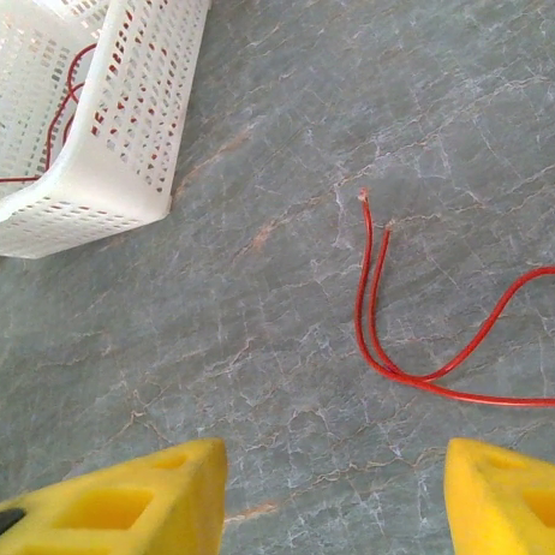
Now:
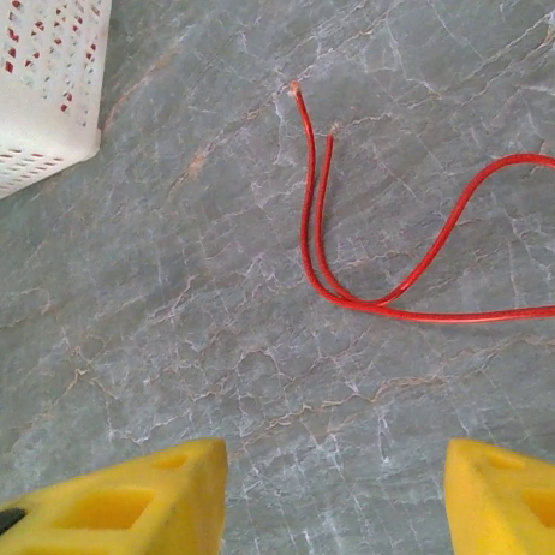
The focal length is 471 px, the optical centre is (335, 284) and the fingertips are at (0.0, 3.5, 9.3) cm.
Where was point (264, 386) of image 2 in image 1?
[314, 443]
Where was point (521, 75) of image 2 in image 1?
[554, 196]
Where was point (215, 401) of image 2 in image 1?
[266, 453]
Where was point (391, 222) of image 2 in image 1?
[436, 309]
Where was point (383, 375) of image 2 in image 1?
[425, 443]
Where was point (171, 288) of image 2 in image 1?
[230, 346]
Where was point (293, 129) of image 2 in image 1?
[351, 217]
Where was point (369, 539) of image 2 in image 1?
out of view
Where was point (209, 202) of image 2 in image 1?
[270, 272]
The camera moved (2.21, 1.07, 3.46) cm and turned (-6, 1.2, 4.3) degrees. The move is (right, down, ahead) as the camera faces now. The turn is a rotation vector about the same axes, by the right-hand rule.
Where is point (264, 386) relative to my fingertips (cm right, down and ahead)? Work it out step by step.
Same point in image 1: (314, 443)
Lens distortion: small
With the camera's turn undone = (314, 443) rotated by (6, -1.2, -4.3) degrees = (315, 391)
Shift in x = 315 - 264 = 51 px
Pixels from centre = 315 - 335 = -20 px
Depth = (focal length * move right - pixels from centre * move ahead) / shift = (471 * 2.21 - (-20) * 3.46) / 51 = (1040.91 - (-69.2)) / 51 = 1110.11 / 51 = 21.8 cm
Right of the camera = (x - centre x) * depth / focal length = (264 - 335) * 21.8 / 471 = -3.3 cm
Down from the camera = (y - centre y) * depth / focal length = (386 - 284) * 21.8 / 471 = 4.7 cm
Offset = (right, down, depth) - fingertips = (-3.3, 4.7, 21.8) - (0.0, 3.5, 9.3) = (-3.3, 1.2, 12.5) cm
Between the fingers? no
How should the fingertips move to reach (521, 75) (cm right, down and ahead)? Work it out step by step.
Same point in image 1: (554, 196)
Lens distortion: small
With the camera's turn undone = (554, 196) rotated by (6, -1.2, -4.3) degrees = (539, 129)
Shift in y = 129 - 75 = 54 px
Pixels from centre = 129 - 284 = -155 px
Depth = (focal length * move down - pixels from centre * move ahead) / shift = (471 * 1.07 - (-155) * 3.46) / 54 = (503.97 - (-536.3)) / 54 = 1040.27 / 54 = 19.3 cm
Right of the camera: about 7.7 cm
Down from the camera: about -8.7 cm
Offset = (right, down, depth) - fingertips = (7.7, -8.7, 19.3) - (0.0, 3.5, 9.3) = (7.7, -12.2, 10.0) cm
Between the fingers? no
